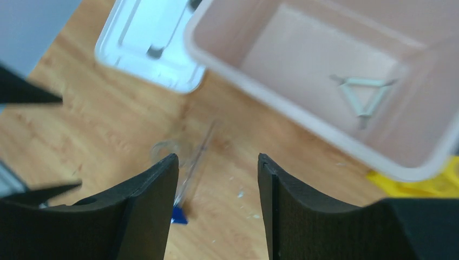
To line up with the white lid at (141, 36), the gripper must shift left.
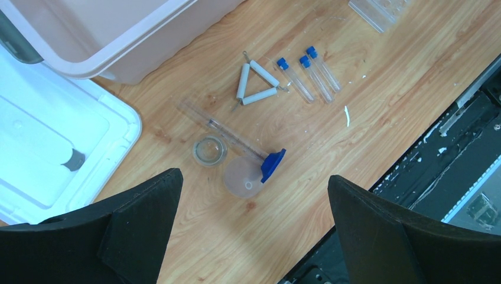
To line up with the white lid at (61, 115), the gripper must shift left.
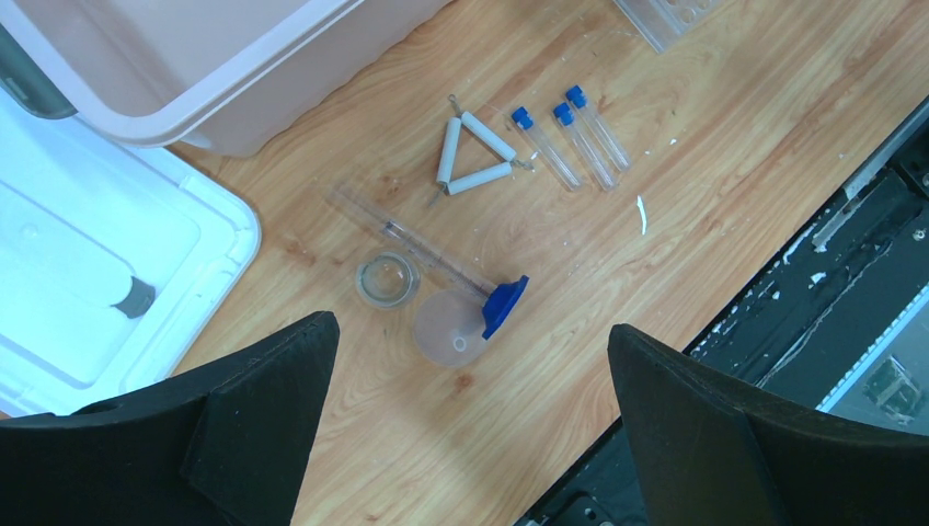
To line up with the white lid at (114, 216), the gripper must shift left.
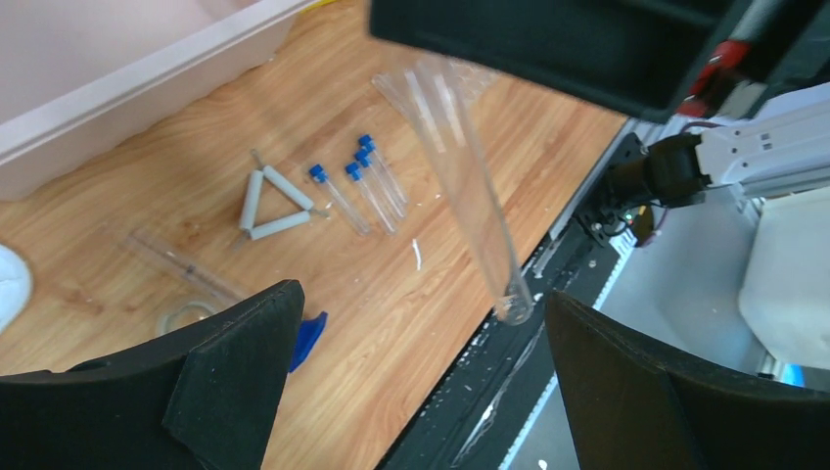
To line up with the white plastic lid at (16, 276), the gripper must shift left.
